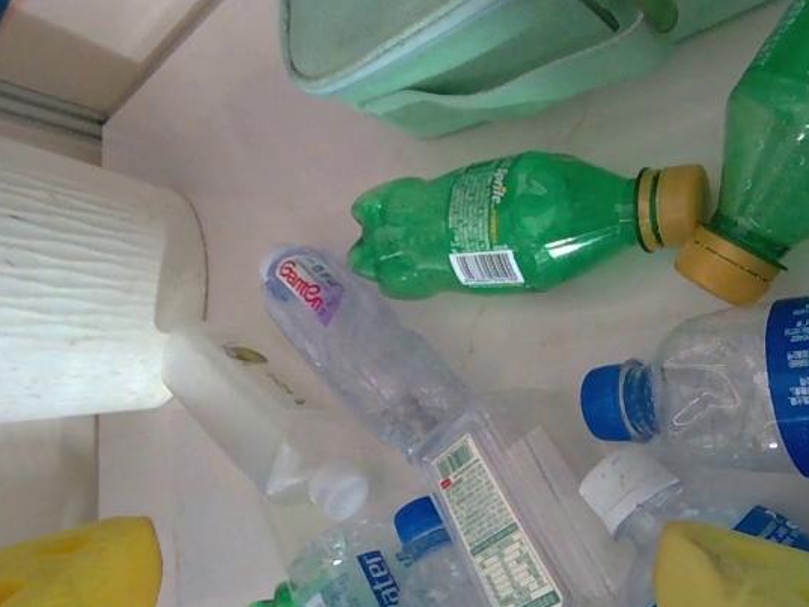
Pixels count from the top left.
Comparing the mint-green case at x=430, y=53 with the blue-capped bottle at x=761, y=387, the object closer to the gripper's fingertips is the blue-capped bottle.
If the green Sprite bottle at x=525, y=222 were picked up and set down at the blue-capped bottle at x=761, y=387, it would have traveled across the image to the right.
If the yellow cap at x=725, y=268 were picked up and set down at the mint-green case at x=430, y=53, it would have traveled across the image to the left.
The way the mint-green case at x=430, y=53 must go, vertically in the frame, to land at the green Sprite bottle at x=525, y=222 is down.
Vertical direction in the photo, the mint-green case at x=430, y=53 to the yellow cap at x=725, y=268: down.
